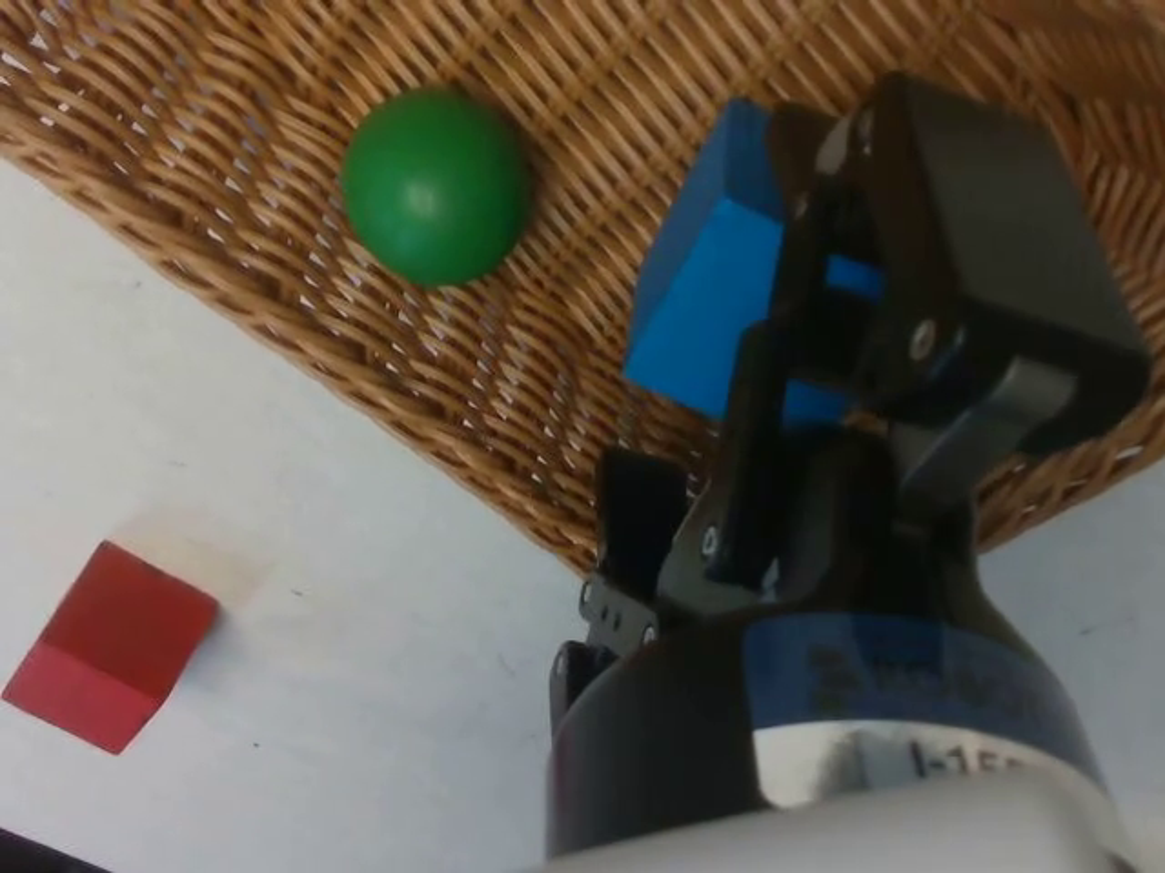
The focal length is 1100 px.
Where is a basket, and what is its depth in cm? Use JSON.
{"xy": [192, 122], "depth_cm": 25.6}
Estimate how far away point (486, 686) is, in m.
0.448
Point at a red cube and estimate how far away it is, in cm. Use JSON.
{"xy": [111, 653], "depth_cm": 39.6}
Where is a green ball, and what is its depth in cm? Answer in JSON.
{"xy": [434, 180], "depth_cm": 24.3}
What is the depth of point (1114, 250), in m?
0.268
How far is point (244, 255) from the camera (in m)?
0.255
